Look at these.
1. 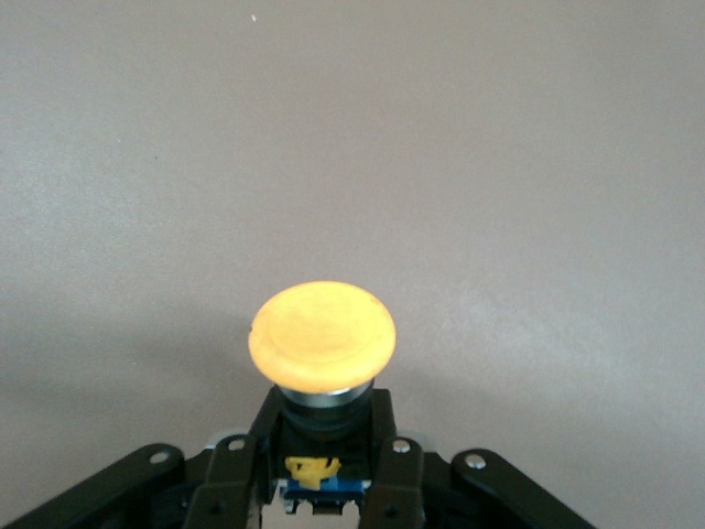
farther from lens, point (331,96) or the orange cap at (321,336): point (331,96)
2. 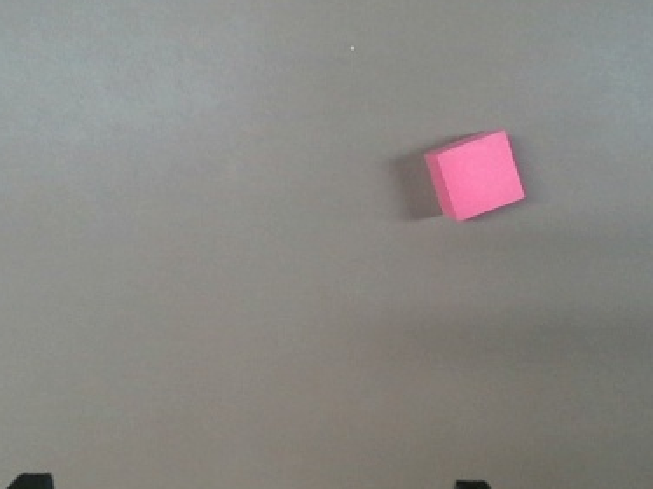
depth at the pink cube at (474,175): 571 mm
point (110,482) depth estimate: 661 mm
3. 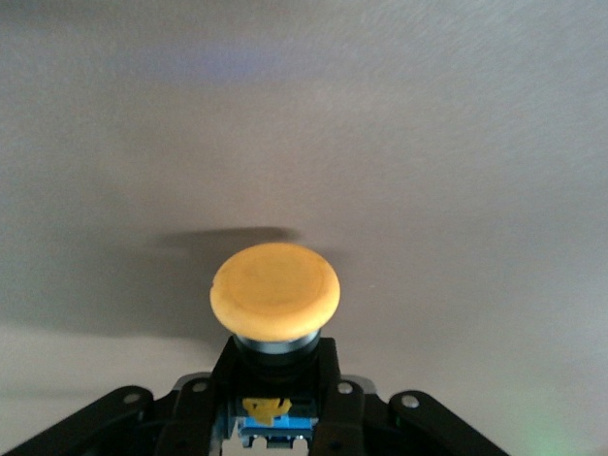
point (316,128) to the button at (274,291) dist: 51 mm
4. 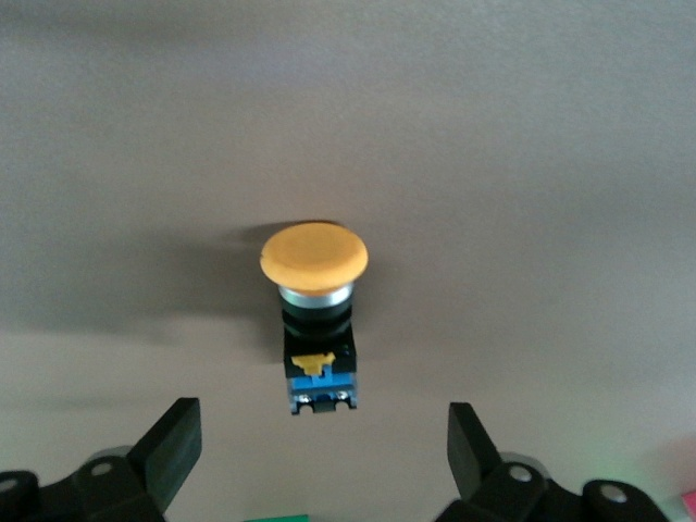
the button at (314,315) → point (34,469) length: 215 mm
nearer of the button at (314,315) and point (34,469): the button at (314,315)
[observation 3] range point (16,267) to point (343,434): 128 mm
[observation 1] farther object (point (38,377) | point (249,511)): point (38,377)
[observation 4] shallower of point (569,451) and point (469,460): point (469,460)
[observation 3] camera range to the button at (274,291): 112 mm
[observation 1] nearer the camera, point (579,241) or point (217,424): point (217,424)
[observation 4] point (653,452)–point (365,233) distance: 304 mm
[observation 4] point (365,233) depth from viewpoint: 175 mm
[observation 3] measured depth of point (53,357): 165 mm
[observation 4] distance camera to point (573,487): 334 mm
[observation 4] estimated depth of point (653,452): 315 mm
